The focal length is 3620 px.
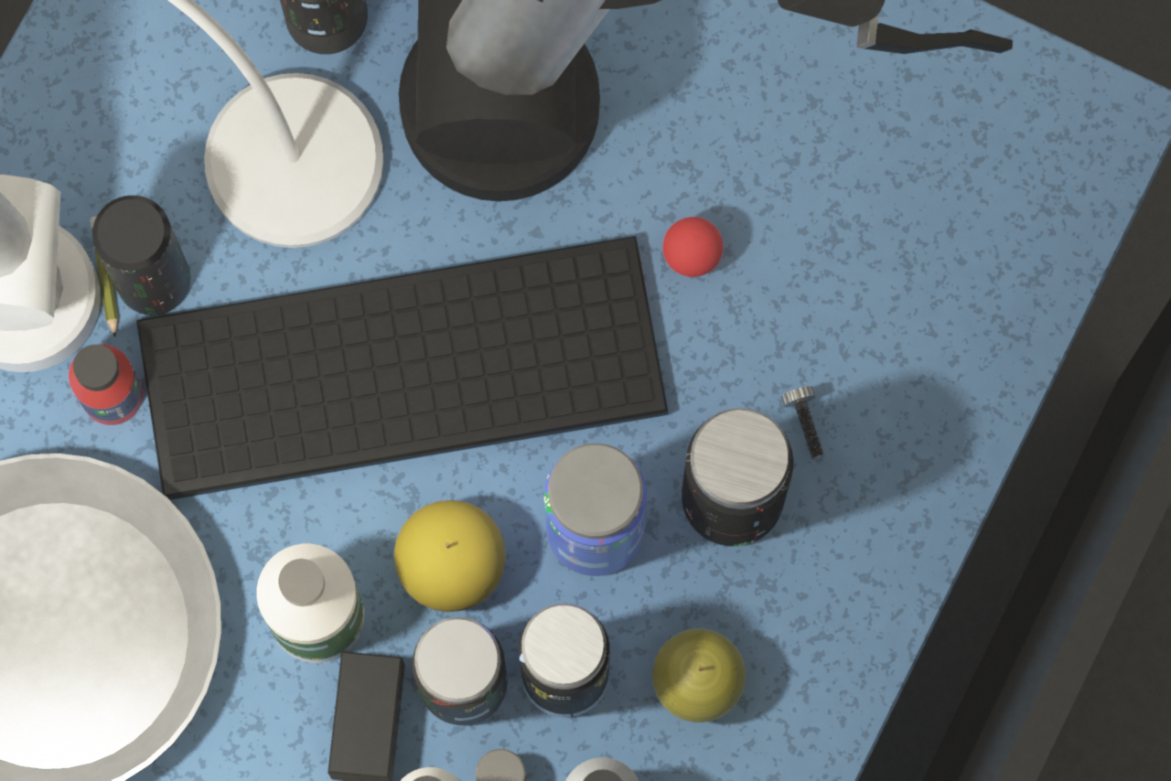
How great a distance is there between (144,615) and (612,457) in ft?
1.197

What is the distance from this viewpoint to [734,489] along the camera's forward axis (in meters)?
2.390

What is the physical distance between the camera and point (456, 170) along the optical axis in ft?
8.373

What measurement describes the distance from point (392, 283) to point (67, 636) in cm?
33.5

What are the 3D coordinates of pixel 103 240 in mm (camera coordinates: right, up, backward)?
(-325, 101, -2439)

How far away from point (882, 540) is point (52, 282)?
601 mm

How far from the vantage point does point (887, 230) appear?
2578mm

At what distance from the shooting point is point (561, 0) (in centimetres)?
224.3

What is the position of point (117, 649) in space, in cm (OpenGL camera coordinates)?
(-32.4, -18.0, -250.9)

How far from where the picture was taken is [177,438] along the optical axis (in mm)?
2528

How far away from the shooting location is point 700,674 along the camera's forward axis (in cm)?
244.9

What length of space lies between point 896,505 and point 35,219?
2.059 feet

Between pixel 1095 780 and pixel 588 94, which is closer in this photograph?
pixel 588 94

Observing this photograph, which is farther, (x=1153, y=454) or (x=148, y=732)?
(x=148, y=732)

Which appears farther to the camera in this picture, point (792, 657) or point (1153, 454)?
point (792, 657)

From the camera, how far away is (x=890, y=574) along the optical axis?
99.37 inches

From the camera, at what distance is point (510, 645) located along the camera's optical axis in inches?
98.95
